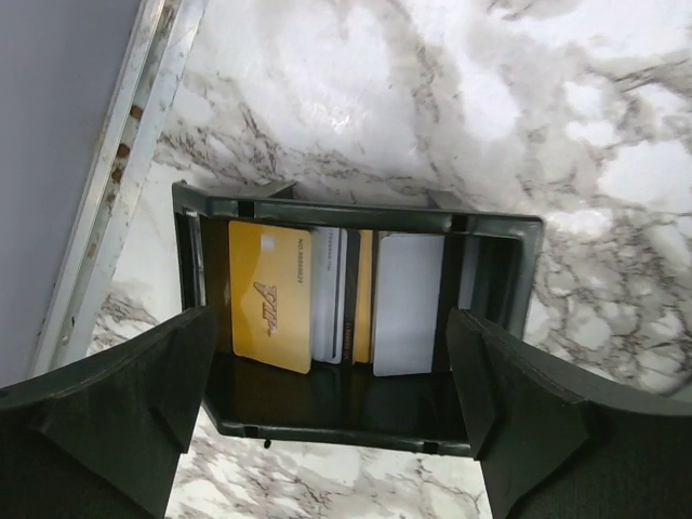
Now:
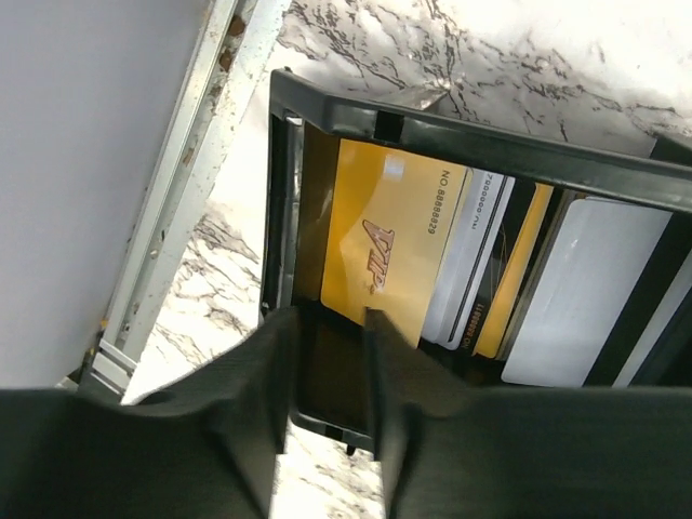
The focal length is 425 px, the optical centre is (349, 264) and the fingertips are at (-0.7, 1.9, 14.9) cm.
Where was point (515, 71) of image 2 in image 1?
[314, 165]
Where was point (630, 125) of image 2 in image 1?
[390, 189]
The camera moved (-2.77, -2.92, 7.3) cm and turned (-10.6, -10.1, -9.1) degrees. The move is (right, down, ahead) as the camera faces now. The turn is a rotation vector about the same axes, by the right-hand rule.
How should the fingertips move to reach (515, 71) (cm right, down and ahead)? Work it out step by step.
Same point in image 1: (314, 165)
Lens distortion: small
With the camera's turn undone = (314, 165) rotated by (10.6, 10.1, 9.1) degrees = (413, 78)
Disparity in x = 413 - 515 = -102 px
Pixels from centre = 413 - 349 = 64 px
Depth = (focal length * move right - pixels from centre * move ahead) / disparity = (425 * (-2.77) - 64 * 7.3) / (-102) = (-1177.25 - 467.2) / (-102) = -1644.45 / (-102) = 16.1 cm
Right of the camera = (x - centre x) * depth / focal length = (515 - 349) * 16.1 / 425 = 6.3 cm
Down from the camera = (y - centre y) * depth / focal length = (71 - 264) * 16.1 / 425 = -7.3 cm
From the fingertips = (right, down, depth) - fingertips = (6.3, -7.3, 16.1) - (-0.7, 1.9, 14.9) = (7.0, -9.2, 1.2) cm
If I closed now, would that point be between the fingertips? no
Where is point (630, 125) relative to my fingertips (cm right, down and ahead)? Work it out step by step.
Same point in image 1: (390, 189)
Lens distortion: small
With the camera's turn undone = (390, 189) rotated by (10.6, 10.1, 9.1) degrees = (491, 114)
Disparity in x = 491 - 630 = -139 px
Pixels from centre = 491 - 349 = 142 px
Depth = (focal length * move right - pixels from centre * move ahead) / disparity = (425 * (-2.77) - 142 * 7.3) / (-139) = (-1177.25 - 1036.6) / (-139) = -2213.85 / (-139) = 15.9 cm
Right of the camera = (x - centre x) * depth / focal length = (630 - 349) * 15.9 / 425 = 10.5 cm
Down from the camera = (y - centre y) * depth / focal length = (125 - 264) * 15.9 / 425 = -5.2 cm
From the fingertips = (right, down, depth) - fingertips = (10.5, -5.2, 15.9) - (-0.7, 1.9, 14.9) = (11.2, -7.1, 1.0) cm
If I closed now, would that point be between the fingertips? no
